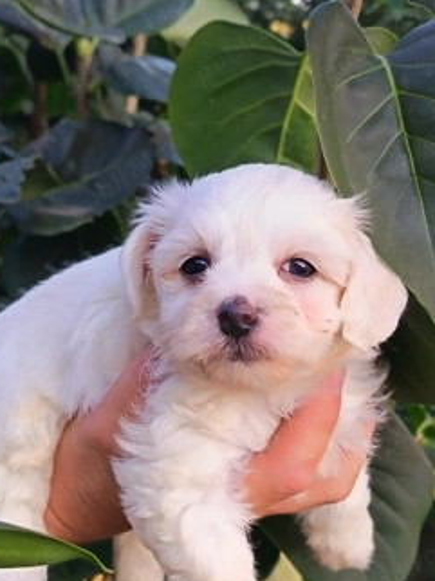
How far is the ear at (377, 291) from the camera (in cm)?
45.2
